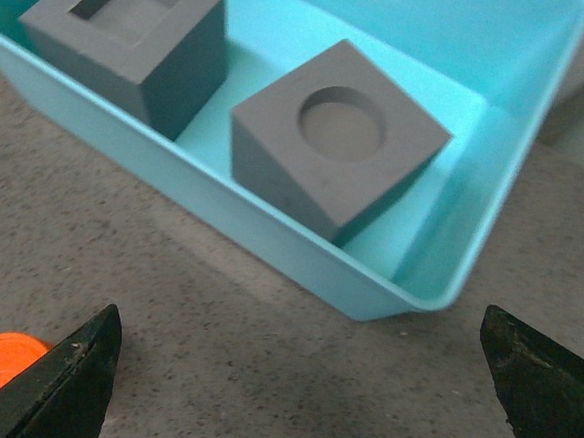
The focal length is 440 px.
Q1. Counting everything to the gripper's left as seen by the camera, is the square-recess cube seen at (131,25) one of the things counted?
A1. yes

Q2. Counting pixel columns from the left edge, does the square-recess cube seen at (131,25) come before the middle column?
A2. yes

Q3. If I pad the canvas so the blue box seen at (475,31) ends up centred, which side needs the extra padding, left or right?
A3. right

